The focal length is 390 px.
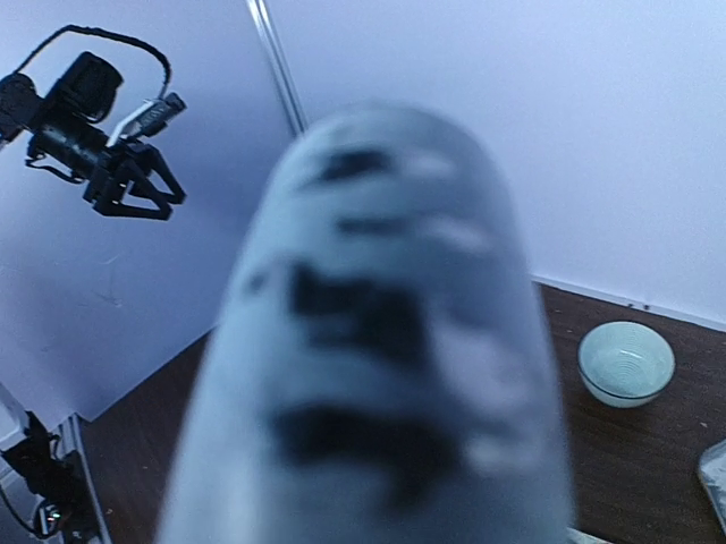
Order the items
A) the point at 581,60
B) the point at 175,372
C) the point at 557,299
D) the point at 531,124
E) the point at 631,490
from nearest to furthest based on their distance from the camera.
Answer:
the point at 631,490 → the point at 581,60 → the point at 531,124 → the point at 557,299 → the point at 175,372

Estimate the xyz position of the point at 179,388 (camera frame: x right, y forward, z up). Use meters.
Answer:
(-0.319, 0.576, -0.201)

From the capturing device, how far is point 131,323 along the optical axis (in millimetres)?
636

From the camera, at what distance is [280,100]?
76.7 centimetres

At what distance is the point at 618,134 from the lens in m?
0.39

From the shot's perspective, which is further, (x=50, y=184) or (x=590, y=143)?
(x=50, y=184)

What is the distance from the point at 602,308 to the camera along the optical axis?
1.577 feet

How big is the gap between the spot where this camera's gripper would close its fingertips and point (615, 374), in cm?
40.1

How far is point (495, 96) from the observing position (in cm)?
48.5

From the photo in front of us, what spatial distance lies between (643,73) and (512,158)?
23.3 centimetres

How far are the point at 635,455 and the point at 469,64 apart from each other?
1.752ft

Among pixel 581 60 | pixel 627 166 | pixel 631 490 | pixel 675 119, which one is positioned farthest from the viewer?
pixel 627 166

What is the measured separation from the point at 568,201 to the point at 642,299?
0.19 m

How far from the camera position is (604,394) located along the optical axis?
0.32m

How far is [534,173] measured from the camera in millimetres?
509

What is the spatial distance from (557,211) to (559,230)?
32 millimetres

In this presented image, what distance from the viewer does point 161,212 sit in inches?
15.20

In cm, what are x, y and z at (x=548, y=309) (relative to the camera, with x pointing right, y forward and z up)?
(26.1, 51.5, -5.9)

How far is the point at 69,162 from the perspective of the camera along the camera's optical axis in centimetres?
33.2

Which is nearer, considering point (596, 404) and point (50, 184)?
point (596, 404)

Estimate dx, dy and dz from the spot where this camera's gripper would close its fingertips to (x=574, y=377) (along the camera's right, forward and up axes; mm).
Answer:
(247, 314, -77)

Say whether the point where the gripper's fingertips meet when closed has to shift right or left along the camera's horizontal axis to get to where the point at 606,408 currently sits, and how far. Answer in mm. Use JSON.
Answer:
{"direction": "right", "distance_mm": 265}

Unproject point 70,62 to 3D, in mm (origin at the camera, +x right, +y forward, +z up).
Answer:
(-504, 448, 349)

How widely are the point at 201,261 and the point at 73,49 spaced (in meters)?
0.48

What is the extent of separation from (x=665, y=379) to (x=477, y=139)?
0.42 m

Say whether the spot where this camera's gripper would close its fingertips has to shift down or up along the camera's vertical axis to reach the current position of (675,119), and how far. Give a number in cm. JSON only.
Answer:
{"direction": "up", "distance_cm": 22.9}

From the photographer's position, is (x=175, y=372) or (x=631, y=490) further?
(x=175, y=372)
